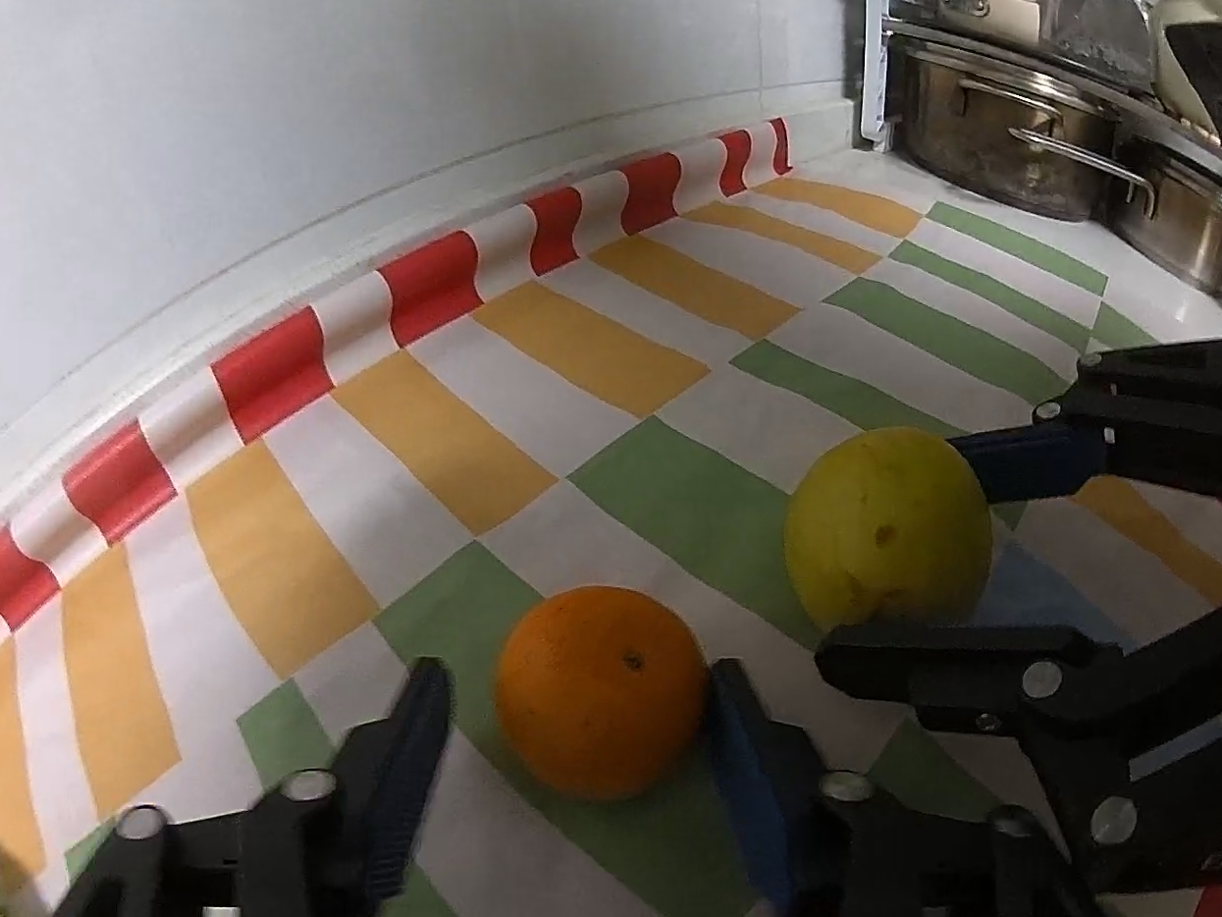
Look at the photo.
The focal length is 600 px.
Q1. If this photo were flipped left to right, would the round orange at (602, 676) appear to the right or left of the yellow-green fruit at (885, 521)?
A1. Right.

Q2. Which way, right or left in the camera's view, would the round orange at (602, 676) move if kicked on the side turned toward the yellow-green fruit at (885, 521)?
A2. Left.

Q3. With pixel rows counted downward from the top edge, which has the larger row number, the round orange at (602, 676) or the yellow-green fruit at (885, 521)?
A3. The round orange.

